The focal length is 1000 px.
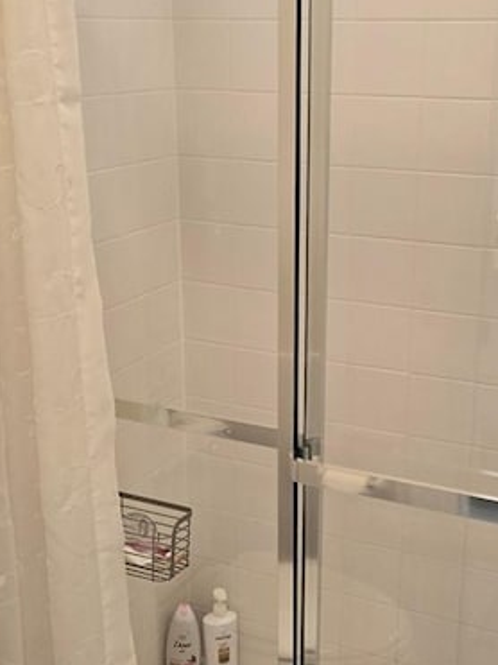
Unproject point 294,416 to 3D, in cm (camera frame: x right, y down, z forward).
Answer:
(7, 13, 149)

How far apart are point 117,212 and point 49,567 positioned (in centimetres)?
71

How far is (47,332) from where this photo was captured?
1.43 m

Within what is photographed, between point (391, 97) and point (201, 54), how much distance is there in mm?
401

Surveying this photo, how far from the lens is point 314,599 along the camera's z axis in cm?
163

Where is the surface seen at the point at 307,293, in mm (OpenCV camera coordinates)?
(85, -57, 1453)

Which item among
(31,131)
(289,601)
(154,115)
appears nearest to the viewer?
(31,131)

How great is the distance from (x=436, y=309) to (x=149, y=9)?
0.80 m

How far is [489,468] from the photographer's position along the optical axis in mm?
1887

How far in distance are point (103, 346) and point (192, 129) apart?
2.23 ft

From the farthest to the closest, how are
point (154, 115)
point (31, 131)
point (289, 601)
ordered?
point (154, 115)
point (289, 601)
point (31, 131)

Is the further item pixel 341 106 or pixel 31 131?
pixel 341 106

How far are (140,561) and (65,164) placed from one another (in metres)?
0.89

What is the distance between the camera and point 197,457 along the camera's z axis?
5.97ft

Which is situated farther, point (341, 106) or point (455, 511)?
point (341, 106)

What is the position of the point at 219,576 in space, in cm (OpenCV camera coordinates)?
(-6, 52, 213)

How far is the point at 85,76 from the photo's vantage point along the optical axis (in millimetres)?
1830

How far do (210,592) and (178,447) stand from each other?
52 cm

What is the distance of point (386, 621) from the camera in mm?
2070

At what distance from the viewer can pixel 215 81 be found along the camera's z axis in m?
1.98

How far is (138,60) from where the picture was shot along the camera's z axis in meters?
1.96

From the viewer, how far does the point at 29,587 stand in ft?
5.27
